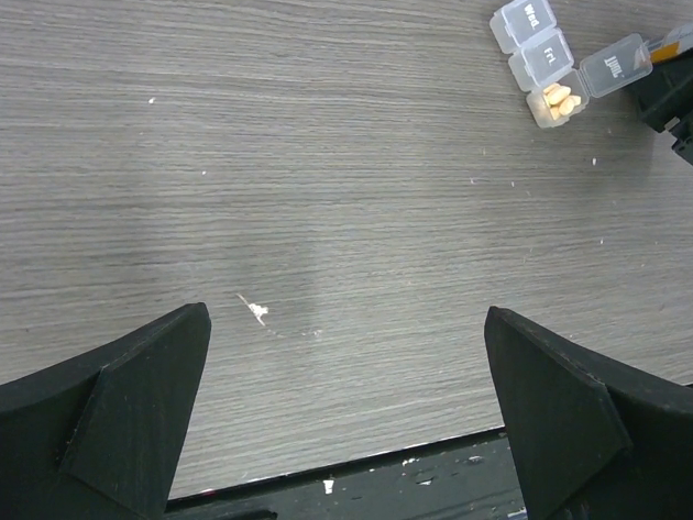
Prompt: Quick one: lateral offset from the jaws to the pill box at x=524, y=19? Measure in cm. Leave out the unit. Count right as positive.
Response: 11.6

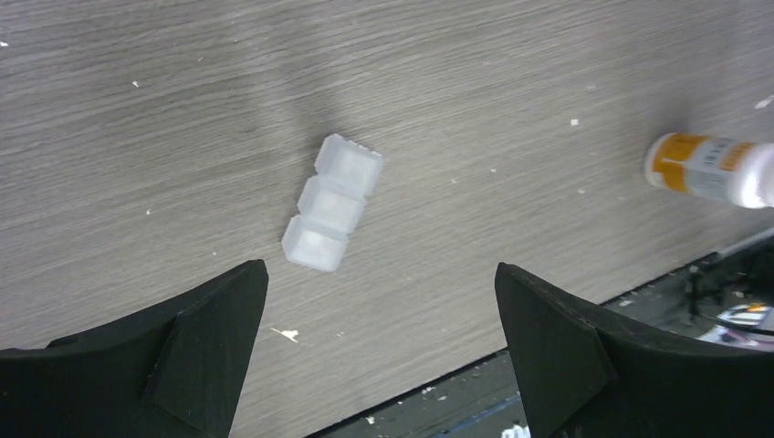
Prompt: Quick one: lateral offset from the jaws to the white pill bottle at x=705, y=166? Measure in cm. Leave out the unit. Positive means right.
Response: 25.5

